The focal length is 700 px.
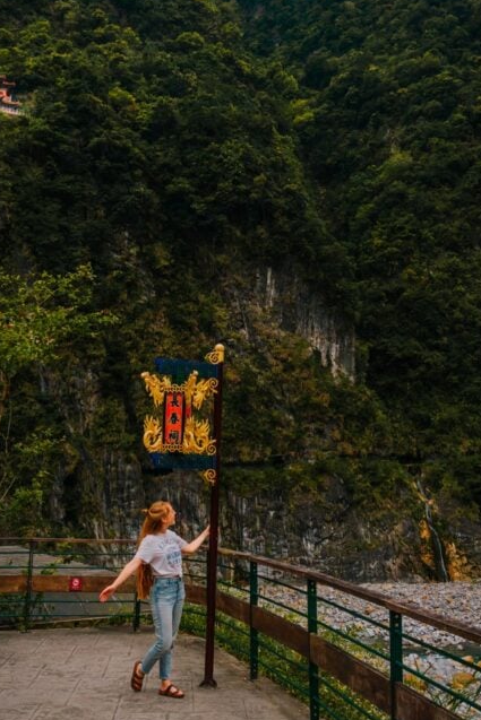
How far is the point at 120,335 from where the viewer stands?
3353 cm

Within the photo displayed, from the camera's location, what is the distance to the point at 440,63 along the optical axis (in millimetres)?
60395

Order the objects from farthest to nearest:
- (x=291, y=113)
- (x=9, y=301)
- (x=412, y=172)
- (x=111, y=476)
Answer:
(x=291, y=113) > (x=412, y=172) > (x=111, y=476) > (x=9, y=301)

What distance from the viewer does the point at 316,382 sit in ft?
123

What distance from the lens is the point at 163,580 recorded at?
5.56 m

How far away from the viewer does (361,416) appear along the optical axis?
1487 inches

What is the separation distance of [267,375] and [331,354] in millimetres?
5493

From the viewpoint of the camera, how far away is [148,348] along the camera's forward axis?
34.1 metres

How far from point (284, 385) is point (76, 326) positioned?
2603 cm

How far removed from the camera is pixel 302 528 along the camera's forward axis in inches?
1253

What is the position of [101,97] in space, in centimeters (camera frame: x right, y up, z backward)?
(-795, 1503, -4040)

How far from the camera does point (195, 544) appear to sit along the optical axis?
5649mm

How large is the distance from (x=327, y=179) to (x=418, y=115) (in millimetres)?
9010

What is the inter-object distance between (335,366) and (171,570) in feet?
117

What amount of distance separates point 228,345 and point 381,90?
35.0 meters

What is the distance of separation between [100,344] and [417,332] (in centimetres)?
2319

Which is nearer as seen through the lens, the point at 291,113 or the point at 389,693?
the point at 389,693

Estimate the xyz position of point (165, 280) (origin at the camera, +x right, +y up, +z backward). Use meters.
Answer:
(-3.94, 4.20, -37.36)

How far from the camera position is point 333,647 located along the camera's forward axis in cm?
438

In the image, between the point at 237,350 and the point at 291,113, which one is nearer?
the point at 237,350

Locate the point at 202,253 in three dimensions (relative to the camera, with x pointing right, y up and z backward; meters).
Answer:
(-2.13, 5.95, -39.32)

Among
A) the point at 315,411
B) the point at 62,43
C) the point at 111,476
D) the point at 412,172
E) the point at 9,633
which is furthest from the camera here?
the point at 412,172
